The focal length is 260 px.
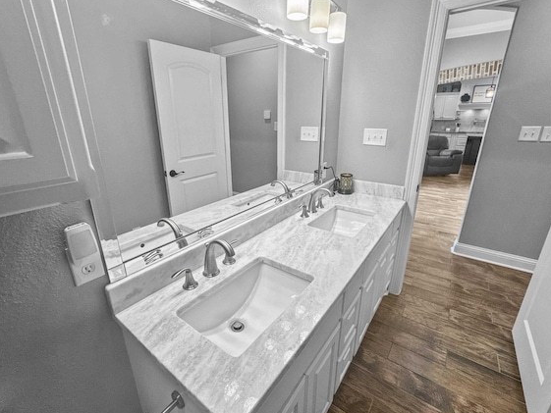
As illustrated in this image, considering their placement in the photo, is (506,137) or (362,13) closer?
(362,13)

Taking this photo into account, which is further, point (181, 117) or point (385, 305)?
point (385, 305)

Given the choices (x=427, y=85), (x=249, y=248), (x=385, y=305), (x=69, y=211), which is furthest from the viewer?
(x=385, y=305)

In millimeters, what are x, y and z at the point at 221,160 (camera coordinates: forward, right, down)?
(1168, -246, -211)

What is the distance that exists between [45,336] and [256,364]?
55 centimetres

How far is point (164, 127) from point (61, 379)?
2.64 feet

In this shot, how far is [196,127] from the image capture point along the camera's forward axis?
40.1 inches

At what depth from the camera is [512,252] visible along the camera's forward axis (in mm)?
2553

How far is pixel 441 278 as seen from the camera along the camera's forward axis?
2403 millimetres

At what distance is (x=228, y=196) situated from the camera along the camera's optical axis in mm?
1227

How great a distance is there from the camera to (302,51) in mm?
1504

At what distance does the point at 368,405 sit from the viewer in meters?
1.37

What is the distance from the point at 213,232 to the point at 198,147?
364mm

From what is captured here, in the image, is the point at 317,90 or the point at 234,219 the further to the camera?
the point at 317,90

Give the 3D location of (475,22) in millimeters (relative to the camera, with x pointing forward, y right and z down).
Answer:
(4534, 3526, -3259)

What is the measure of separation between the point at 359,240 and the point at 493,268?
2160 millimetres

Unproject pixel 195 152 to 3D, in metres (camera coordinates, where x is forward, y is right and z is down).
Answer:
(1.05, -0.33, -0.22)

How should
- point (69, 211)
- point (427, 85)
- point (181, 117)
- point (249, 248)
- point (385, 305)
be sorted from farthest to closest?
point (385, 305)
point (427, 85)
point (249, 248)
point (181, 117)
point (69, 211)

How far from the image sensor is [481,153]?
2.45 metres

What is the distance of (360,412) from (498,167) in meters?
2.41

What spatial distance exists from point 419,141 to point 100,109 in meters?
1.83

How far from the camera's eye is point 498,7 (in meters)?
2.01

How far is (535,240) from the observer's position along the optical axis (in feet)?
7.95
